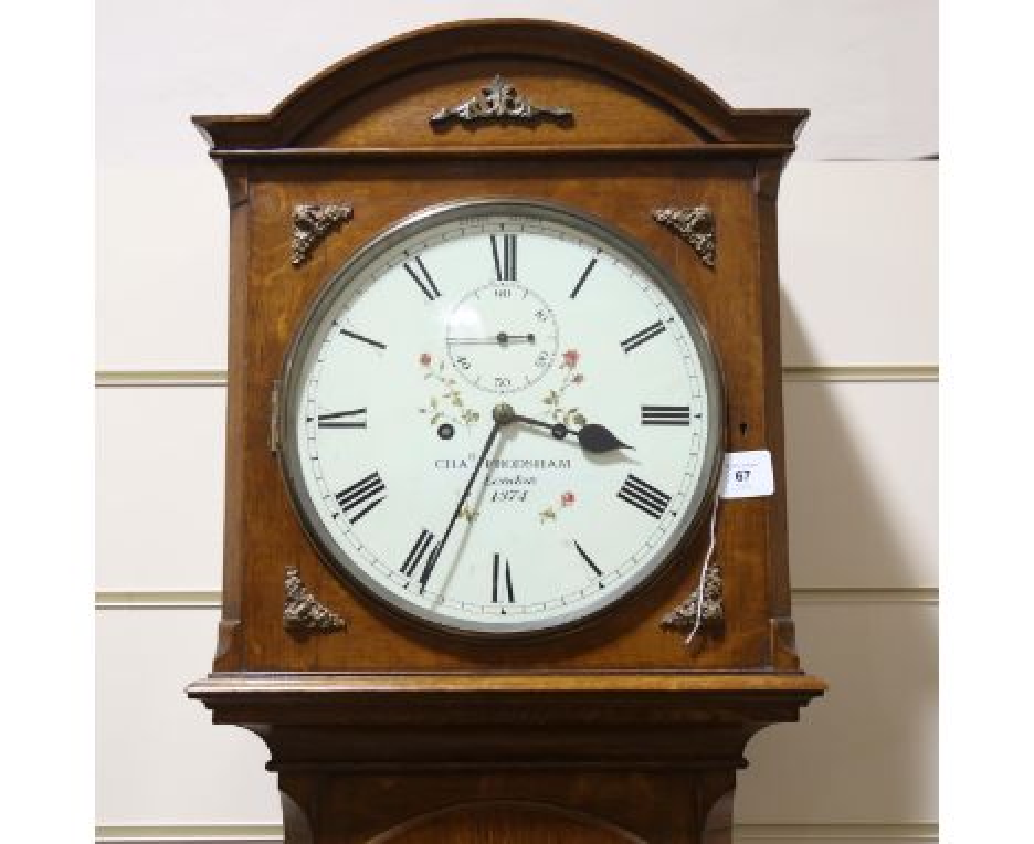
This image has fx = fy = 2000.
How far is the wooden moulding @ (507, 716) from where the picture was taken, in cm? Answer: approx. 142.4 cm
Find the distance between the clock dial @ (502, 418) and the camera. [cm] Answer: approx. 145.4 cm
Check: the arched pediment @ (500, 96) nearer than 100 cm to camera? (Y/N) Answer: N
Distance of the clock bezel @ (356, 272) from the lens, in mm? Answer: approx. 1470 mm
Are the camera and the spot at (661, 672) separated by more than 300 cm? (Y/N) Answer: N
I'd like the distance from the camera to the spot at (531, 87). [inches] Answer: approx. 58.7 in
